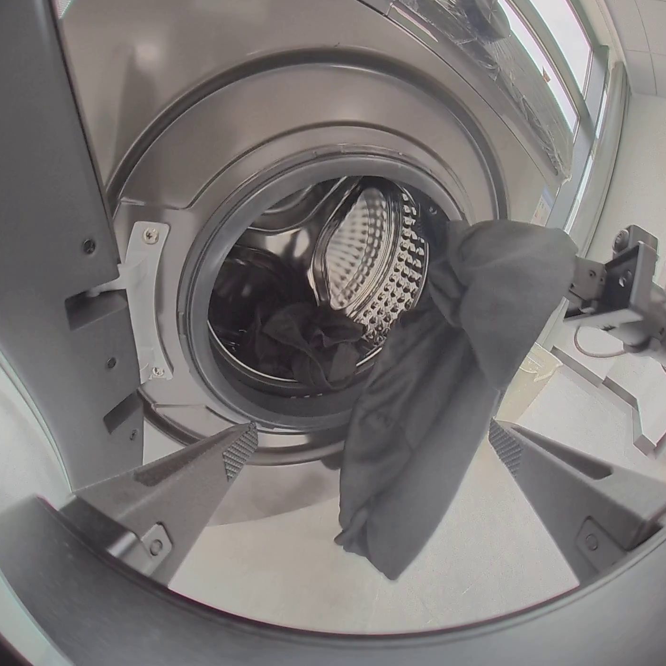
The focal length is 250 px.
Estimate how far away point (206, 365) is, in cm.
18.1
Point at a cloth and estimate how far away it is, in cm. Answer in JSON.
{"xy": [300, 341], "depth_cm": 34.9}
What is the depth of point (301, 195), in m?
0.423
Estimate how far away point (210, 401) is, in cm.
20.3
